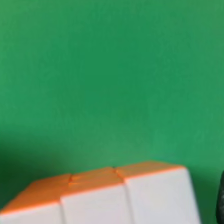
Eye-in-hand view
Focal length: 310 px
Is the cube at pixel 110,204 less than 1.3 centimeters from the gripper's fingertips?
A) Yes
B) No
B)

